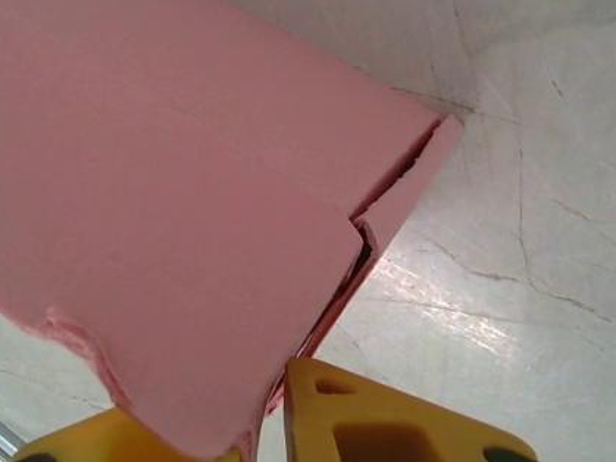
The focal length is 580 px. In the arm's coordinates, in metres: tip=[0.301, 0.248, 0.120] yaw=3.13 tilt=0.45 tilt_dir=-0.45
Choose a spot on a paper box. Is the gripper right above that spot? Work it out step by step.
Paper box: pixel (165, 183)
Spot straight below the gripper: (398, 198)
Offset right in the picture ≈ -0.016 m
Offset up in the picture ≈ 0.034 m
Picture right, in the arm's axes = (cos(yaw), sin(yaw)) = (cos(3.13), sin(3.13)) = (-1.000, 0.012)
Picture up, in the arm's axes = (-sin(yaw), cos(yaw)) = (-0.012, -1.000)
Move = offset right * picture right + offset up * picture up = -0.016 * (-1.000, 0.012) + 0.034 * (-0.012, -1.000) = (0.016, -0.034) m
Target = tip + move = (0.301, 0.248) + (0.016, -0.034) = (0.317, 0.214) m
Distance to move = sqrt(0.016^2 + (-0.034)^2) = 0.038 m
Lined up (within 0.02 m)? 0.038 >= 0.02, so no
